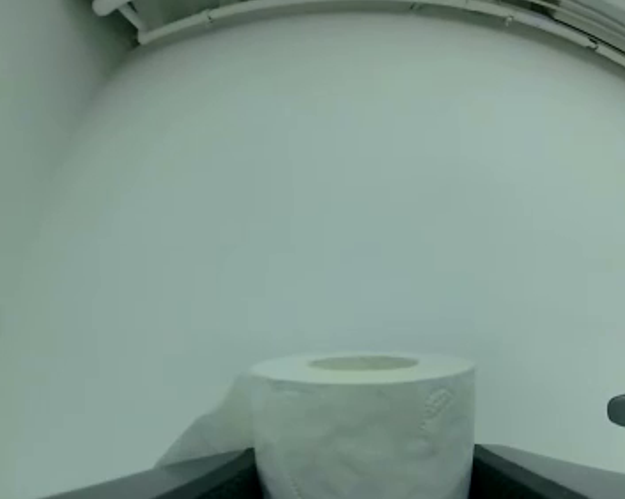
[request] the camera and point 565,149 more than 100 cm apart? Write 1 for yes and 0 for no.
[reply] 0
[request] What's the depth of point 532,202 in this frame? Roughly is fine.
[reply] 49 cm
[request] Is point 459,124 or is point 130,466 the farther one from the camera?
[reply] point 459,124
[request] Could you tell me how far apart point 204,121 and point 378,145 really are? Roughly is fine.
[reply] 48 cm
